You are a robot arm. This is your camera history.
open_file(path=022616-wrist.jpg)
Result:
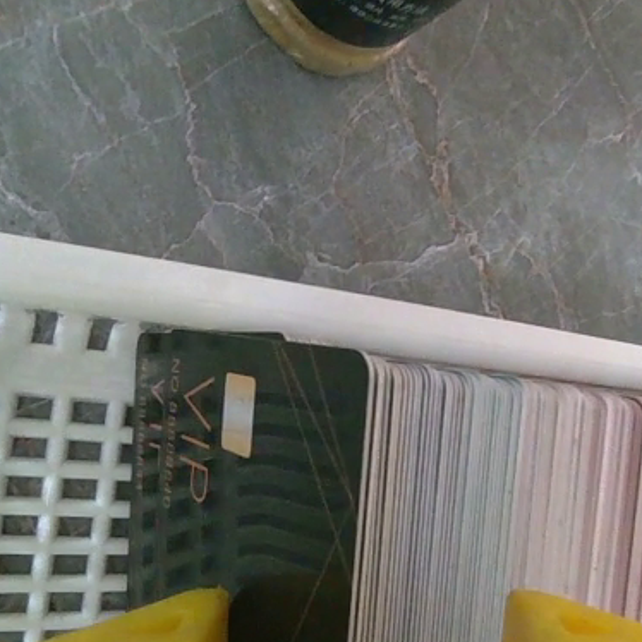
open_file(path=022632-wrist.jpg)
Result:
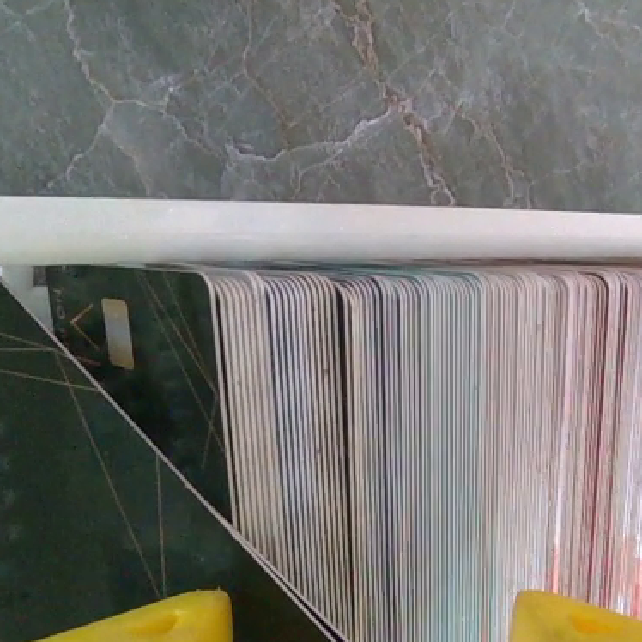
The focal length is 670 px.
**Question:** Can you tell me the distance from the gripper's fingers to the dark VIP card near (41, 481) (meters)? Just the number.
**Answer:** 0.052

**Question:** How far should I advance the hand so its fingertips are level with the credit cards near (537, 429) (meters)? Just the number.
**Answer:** 0.030

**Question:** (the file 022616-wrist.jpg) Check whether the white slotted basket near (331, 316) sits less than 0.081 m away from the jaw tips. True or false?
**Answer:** True.

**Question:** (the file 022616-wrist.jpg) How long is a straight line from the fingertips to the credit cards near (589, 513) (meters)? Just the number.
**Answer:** 0.042

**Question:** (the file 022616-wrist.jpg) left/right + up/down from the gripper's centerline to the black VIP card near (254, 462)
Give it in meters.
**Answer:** left: 0.017, up: 0.020

